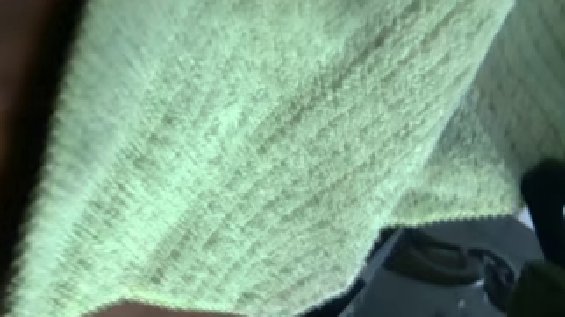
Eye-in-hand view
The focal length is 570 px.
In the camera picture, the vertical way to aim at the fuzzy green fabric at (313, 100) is up.
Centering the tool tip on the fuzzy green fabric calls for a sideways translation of 0.020 meters right.
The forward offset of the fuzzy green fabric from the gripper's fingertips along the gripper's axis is 0.046 meters.
